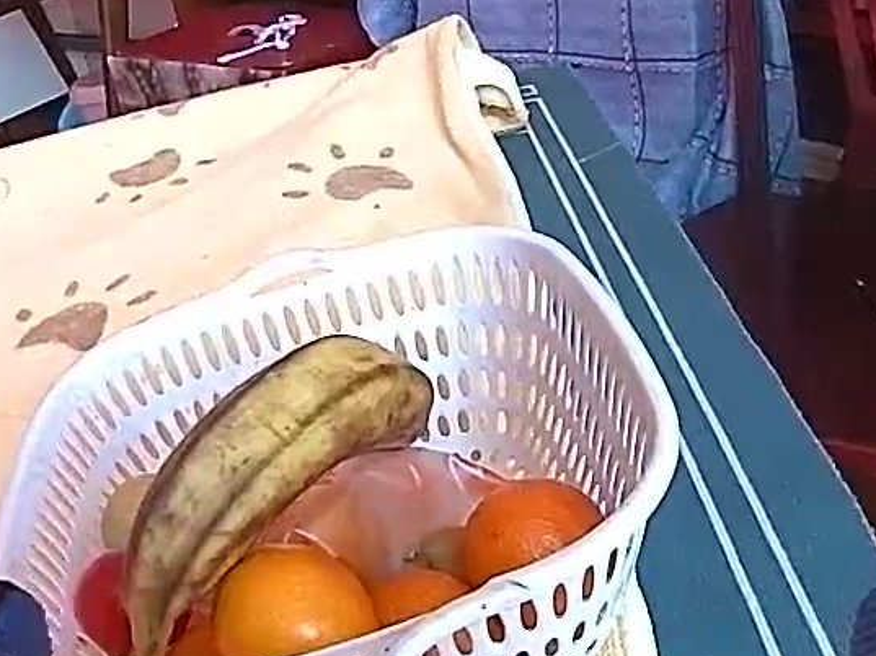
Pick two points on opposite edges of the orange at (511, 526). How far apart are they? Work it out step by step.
Physical span ≈ 3.2 cm
Edge pixels: (462, 551), (580, 492)
Span in the image = √((580 - 462)² + (551 - 492)²) = 132 px
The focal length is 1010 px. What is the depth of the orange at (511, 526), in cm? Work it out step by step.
Depth = focal length · physical span / span in the image = 1010 · 3.2 / 132 = 24.5 cm
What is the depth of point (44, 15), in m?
2.98
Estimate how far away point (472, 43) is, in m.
0.62
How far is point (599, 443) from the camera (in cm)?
26.6
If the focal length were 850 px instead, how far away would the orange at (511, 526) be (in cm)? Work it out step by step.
Depth = focal length · physical span / span in the image = 850 · 3.2 / 132 = 20.6 cm
